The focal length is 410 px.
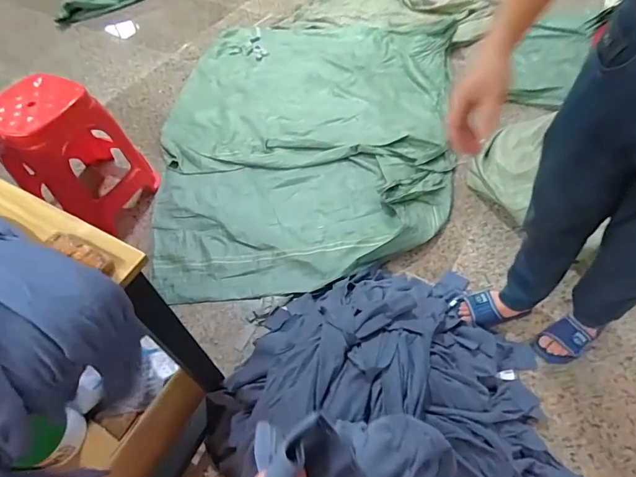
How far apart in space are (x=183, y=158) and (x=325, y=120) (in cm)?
59.0

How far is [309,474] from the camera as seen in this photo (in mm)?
366

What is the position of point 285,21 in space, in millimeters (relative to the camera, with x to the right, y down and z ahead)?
(-164, -1094, 2060)

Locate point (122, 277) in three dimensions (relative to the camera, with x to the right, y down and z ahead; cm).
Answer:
(-26.9, 5.3, 56.2)

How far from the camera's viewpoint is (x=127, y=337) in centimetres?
59.7

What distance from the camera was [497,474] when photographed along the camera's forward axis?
33.16 inches

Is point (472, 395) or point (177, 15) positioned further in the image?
point (177, 15)

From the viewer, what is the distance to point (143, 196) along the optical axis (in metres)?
1.542

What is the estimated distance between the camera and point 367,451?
526 mm

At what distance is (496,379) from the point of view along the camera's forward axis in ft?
3.599

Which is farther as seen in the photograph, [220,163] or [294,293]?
[220,163]

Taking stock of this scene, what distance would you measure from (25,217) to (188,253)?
0.791 metres

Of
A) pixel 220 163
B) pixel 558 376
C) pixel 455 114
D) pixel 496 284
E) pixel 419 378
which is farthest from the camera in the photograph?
pixel 220 163

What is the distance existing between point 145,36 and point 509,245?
1.950 meters

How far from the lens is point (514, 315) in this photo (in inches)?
46.80

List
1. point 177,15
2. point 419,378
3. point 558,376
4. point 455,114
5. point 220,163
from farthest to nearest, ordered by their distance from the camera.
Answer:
point 177,15
point 220,163
point 558,376
point 419,378
point 455,114

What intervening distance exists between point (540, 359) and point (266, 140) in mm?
1217

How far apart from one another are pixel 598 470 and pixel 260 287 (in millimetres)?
1003

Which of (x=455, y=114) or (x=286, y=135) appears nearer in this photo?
(x=455, y=114)

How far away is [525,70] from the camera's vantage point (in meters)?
1.697

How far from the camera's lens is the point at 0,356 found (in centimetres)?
45.8

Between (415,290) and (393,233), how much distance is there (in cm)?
20.6

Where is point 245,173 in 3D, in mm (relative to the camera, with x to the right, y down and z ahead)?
(-284, -255, 1593)
